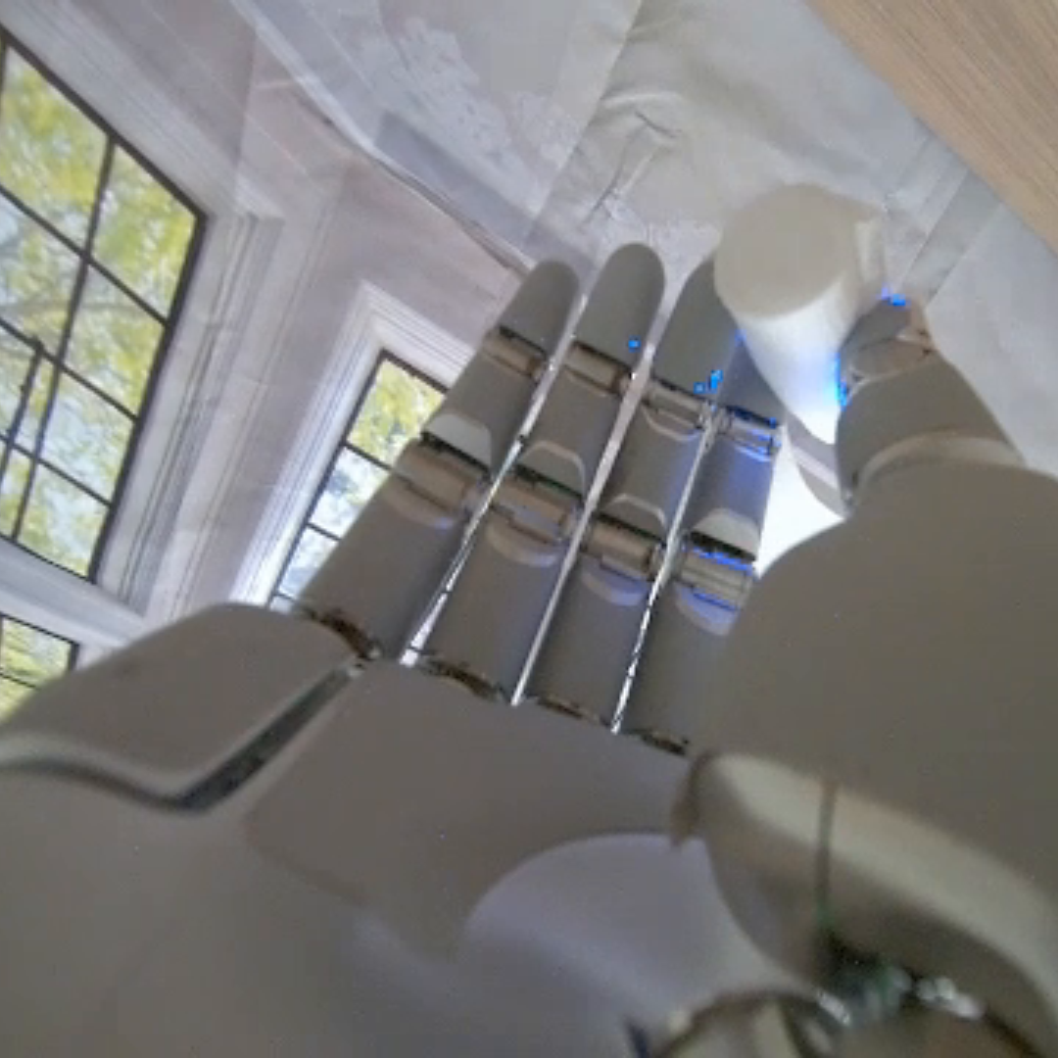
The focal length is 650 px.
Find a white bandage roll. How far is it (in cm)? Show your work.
Pixel: (800, 248)
Endpoints: (716, 277), (853, 324)
Span in the image = sqrt((853 - 716)**2 + (324 - 277)**2) = 145 px
Actual span ~ 2.3 cm
Depth = focal length * actual span / span in the image = 650 * 2.3 / 145 = 10.3 cm
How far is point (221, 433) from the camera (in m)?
0.45
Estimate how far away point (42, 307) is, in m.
0.40
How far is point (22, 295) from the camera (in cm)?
40.1
